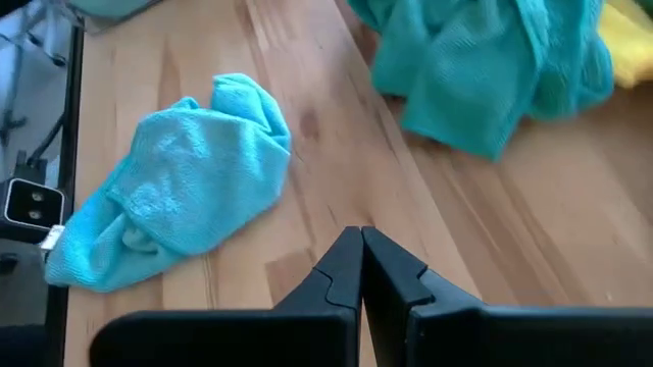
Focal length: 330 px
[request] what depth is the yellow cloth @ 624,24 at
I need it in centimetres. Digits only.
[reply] 20.2
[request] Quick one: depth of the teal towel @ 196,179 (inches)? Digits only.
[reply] 9.9
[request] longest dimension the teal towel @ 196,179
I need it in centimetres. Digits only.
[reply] 22.6
